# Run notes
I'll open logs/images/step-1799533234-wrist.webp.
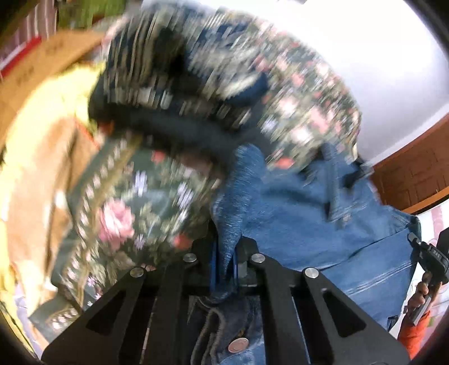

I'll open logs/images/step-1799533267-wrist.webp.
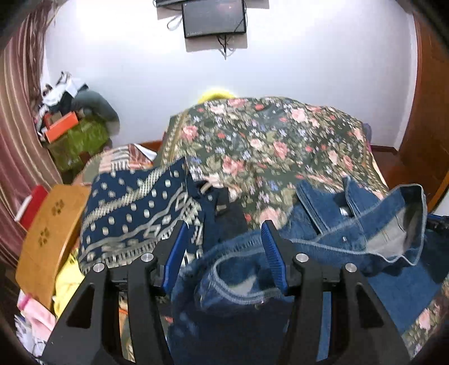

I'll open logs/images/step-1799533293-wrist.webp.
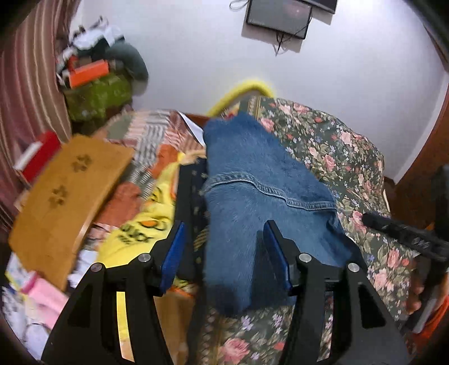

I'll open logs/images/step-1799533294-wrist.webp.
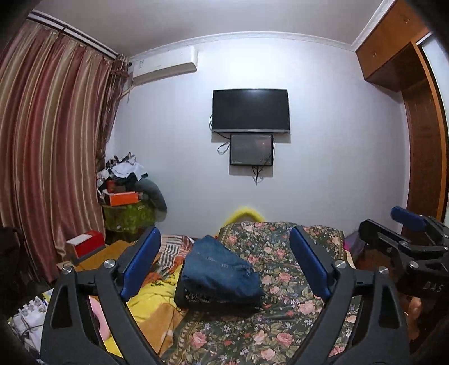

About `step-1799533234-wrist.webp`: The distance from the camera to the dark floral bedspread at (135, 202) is 18.5 centimetres.
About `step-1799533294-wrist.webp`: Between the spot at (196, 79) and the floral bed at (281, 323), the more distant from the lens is the spot at (196, 79).
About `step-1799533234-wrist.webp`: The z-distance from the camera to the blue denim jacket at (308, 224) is 19.5 centimetres.
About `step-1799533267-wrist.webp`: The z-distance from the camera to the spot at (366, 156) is 47.8 centimetres.
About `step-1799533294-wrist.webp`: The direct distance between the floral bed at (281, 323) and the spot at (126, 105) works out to 245.3 centimetres.
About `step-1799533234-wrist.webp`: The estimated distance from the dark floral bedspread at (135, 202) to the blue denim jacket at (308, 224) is 21.6 centimetres.
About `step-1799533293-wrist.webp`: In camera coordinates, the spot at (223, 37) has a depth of 83.9 centimetres.
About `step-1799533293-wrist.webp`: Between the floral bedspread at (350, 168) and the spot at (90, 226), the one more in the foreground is the spot at (90, 226).
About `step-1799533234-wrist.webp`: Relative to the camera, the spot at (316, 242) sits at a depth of 18.3 centimetres.
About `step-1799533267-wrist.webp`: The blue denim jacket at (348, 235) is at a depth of 17.9 centimetres.
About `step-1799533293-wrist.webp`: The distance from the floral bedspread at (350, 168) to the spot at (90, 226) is 79.6 centimetres.
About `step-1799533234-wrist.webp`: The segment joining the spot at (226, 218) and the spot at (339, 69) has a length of 156.7 centimetres.
